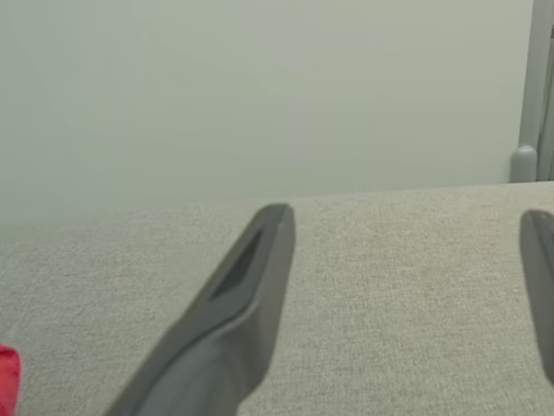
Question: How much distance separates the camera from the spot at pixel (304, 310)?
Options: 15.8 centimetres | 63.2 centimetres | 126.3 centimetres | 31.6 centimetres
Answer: 31.6 centimetres

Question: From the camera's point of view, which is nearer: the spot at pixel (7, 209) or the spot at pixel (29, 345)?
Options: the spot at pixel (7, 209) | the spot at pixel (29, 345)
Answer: the spot at pixel (29, 345)

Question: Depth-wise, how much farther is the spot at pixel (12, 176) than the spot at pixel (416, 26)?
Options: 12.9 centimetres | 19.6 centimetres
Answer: 12.9 centimetres

